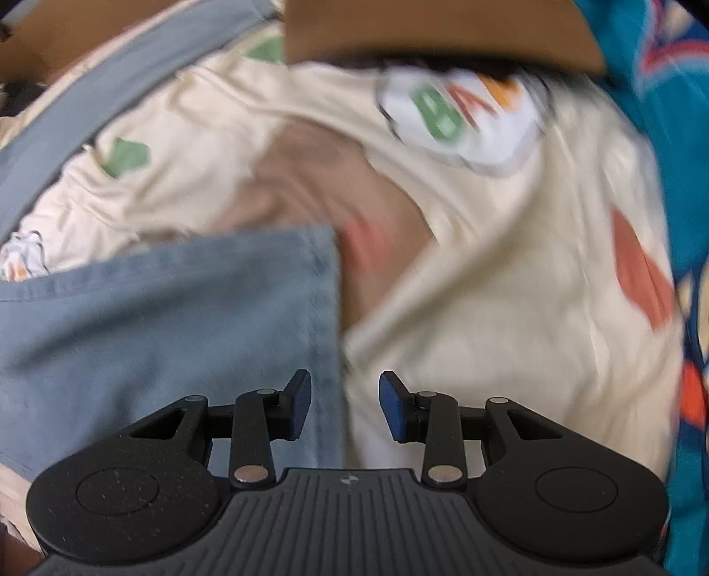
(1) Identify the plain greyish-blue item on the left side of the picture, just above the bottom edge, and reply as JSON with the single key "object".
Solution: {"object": "piece of fabric"}
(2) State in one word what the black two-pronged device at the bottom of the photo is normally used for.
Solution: Grasping
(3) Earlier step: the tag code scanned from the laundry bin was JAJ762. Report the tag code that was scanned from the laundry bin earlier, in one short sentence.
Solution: The tag code scanned from the laundry bin was JAJ762.
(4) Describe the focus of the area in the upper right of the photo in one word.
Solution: Blurry
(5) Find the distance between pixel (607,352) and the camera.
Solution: About 0.17 meters.
